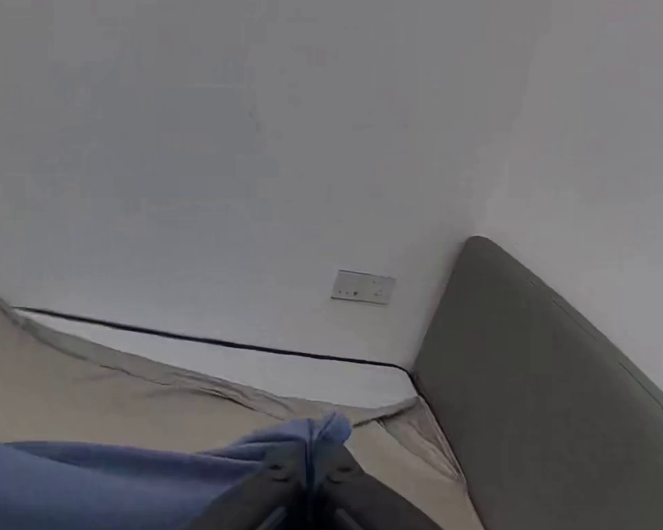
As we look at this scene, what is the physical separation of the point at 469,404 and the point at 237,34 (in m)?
1.061

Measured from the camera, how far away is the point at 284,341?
1.170 meters

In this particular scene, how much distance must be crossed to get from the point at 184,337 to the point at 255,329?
218mm

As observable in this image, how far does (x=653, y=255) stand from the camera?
574mm

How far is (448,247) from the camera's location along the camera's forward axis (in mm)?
1105

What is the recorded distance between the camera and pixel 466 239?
1098mm

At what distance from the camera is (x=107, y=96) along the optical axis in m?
0.789

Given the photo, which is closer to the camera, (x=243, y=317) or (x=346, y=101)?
(x=346, y=101)

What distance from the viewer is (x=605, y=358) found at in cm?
56.6

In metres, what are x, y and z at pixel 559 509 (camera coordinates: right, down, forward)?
(0.432, 0.443, 0.550)

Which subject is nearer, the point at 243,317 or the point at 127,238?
the point at 127,238

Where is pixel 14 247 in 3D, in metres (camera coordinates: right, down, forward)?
(-0.922, -0.064, 0.889)

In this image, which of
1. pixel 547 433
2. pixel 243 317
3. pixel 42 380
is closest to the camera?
pixel 547 433

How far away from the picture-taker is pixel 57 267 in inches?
37.09

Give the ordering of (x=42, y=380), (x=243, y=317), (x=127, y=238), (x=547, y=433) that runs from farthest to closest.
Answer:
1. (x=243, y=317)
2. (x=127, y=238)
3. (x=42, y=380)
4. (x=547, y=433)

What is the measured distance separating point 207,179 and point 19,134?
1.787 ft

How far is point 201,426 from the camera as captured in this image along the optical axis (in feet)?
2.689

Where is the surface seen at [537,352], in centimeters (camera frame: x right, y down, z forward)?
(43.6, 17.7, 73.7)

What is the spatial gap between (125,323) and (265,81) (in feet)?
2.599

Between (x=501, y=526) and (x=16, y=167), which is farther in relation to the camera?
(x=16, y=167)

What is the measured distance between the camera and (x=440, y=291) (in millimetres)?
1170

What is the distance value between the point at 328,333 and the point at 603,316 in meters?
0.775

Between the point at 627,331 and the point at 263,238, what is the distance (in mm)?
872
